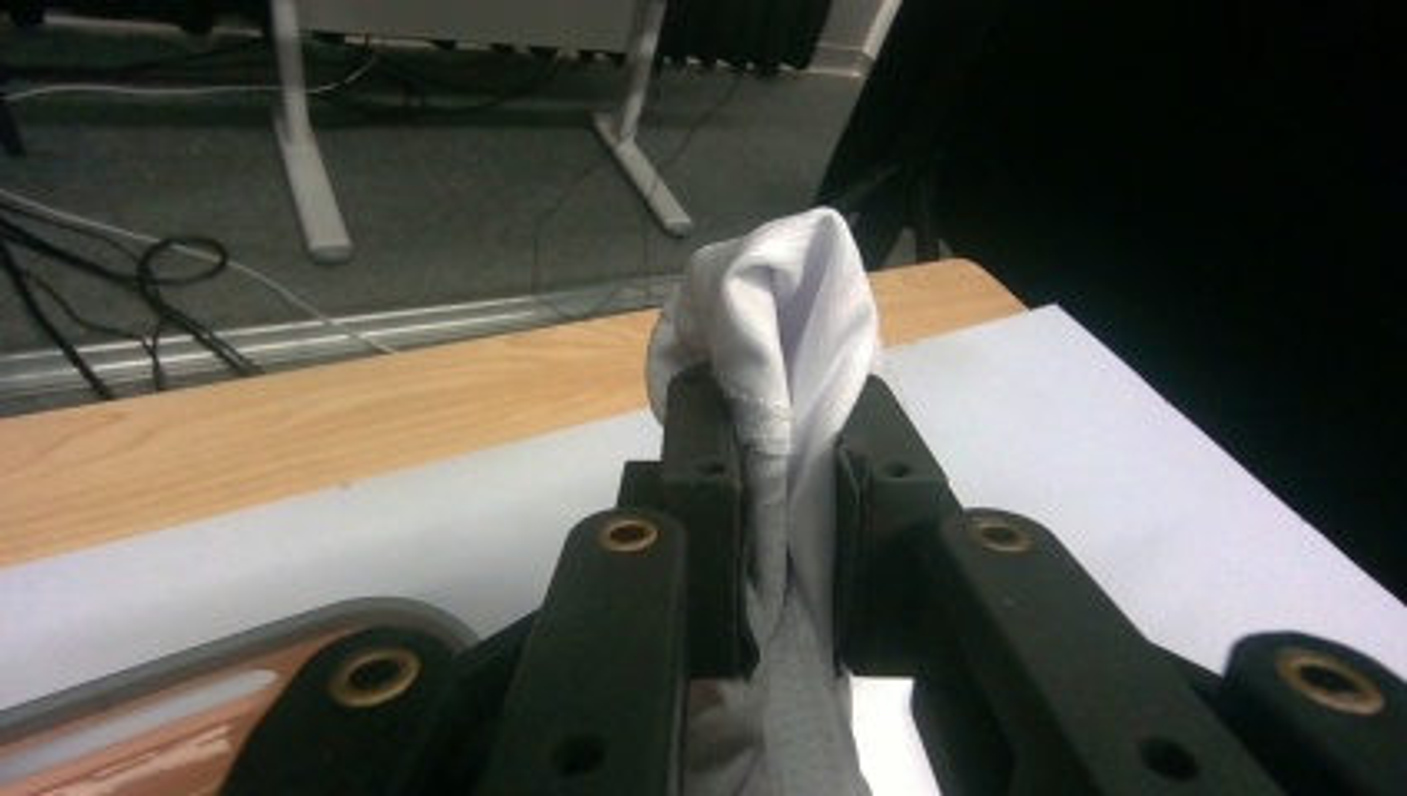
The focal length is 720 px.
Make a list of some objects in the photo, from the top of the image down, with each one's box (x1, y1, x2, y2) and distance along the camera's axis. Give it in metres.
- white metal table leg: [272, 0, 352, 262]; 1.291 m
- white metal table leg: [594, 0, 694, 235]; 1.814 m
- black cable: [10, 36, 265, 80]; 1.424 m
- black cable: [382, 50, 561, 116]; 2.025 m

